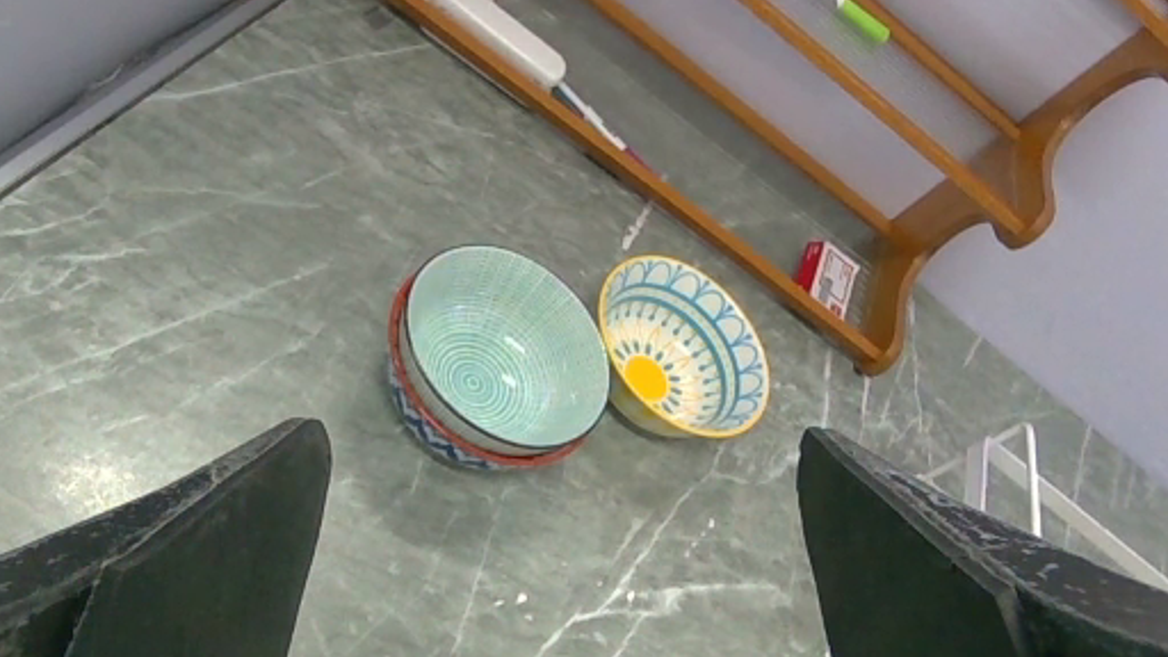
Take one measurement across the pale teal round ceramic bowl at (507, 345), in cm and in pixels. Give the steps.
Actual size ≈ 11.2 cm
Opposite edges: (425, 265), (589, 430)
Size in the image = √((589 - 425)² + (430 - 265)²) = 233 px
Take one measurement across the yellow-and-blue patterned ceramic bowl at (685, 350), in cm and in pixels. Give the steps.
Actual size ≈ 11.0 cm
Opposite edges: (671, 259), (696, 435)
Size in the image = √((696 - 671)² + (435 - 259)²) = 178 px
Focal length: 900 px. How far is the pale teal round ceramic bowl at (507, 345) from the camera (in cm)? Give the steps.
Depth = focal length × actual size / size in the image = 900 × 11.2 / 233 = 43.3 cm
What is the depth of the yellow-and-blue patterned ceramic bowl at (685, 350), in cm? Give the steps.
Depth = focal length × actual size / size in the image = 900 × 11.0 / 178 = 55.6 cm
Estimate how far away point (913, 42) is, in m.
0.674
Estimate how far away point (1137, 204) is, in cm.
71.4
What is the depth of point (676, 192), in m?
0.648
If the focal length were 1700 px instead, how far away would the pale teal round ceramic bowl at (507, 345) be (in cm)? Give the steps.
Depth = focal length × actual size / size in the image = 1700 × 11.2 / 233 = 81.7 cm
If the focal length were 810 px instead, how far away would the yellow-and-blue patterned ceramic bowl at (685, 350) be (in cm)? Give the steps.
Depth = focal length × actual size / size in the image = 810 × 11.0 / 178 = 50.1 cm
